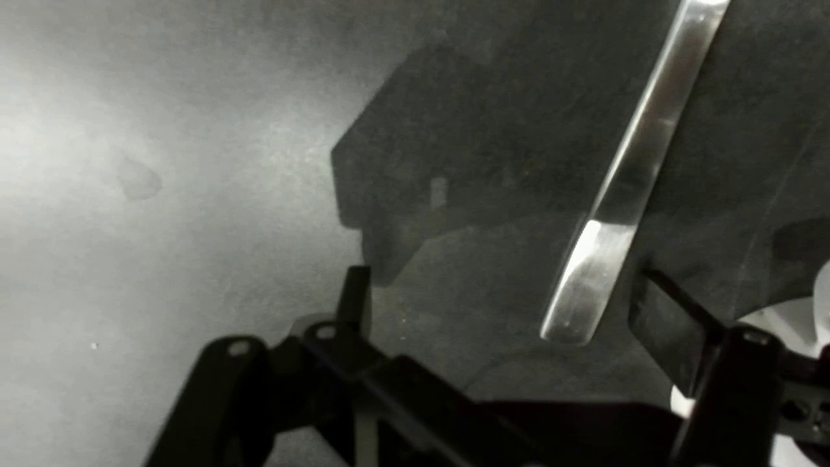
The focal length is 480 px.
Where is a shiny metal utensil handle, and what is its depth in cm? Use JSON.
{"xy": [594, 279], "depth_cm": 16.2}
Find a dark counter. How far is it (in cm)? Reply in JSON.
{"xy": [214, 195], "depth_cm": 15.7}
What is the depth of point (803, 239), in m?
0.15
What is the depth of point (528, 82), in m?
0.13
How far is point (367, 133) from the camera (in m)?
0.14
